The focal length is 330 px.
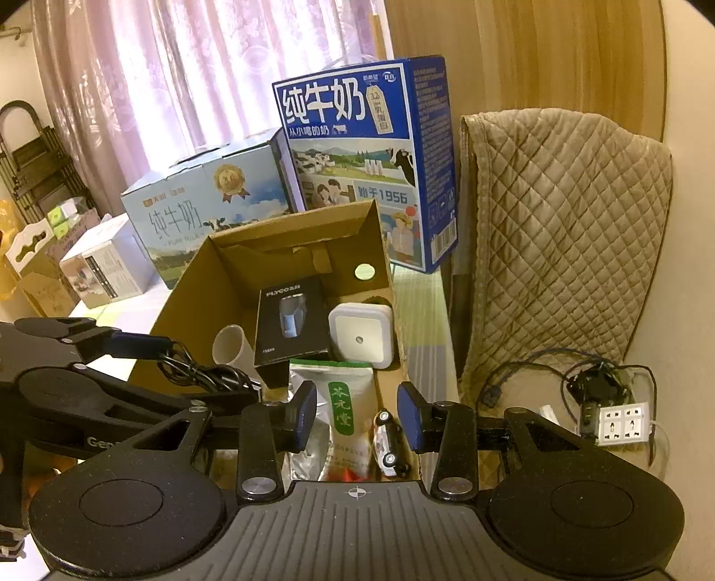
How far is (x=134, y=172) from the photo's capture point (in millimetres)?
1338

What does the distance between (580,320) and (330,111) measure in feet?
1.921

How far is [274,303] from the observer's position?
388mm

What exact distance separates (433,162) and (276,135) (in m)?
0.223

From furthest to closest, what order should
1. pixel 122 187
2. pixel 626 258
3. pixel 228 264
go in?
pixel 122 187 > pixel 626 258 > pixel 228 264

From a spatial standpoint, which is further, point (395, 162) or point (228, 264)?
point (228, 264)

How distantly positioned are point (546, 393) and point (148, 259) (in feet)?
2.903

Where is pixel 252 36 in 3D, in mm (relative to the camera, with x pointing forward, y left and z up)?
(951, 412, 1085)

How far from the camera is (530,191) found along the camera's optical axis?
1.437 ft

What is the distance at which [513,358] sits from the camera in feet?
2.121

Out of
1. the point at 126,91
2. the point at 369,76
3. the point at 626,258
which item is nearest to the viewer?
the point at 369,76

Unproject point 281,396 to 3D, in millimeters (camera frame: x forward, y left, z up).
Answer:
(340, 79, -91)

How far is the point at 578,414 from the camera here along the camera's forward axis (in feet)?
1.839

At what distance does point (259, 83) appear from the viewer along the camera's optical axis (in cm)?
109.4

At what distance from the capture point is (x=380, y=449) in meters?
0.253

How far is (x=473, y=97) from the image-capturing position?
0.403 meters

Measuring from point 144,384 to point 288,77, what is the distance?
51.42 inches

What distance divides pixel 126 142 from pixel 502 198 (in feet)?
5.618

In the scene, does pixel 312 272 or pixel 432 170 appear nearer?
pixel 432 170

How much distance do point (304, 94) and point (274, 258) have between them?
0.223 m

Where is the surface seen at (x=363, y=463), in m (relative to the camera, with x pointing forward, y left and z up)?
(0.244, -0.006, -0.121)

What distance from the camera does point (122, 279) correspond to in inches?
20.98

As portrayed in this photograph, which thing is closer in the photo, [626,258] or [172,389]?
[172,389]
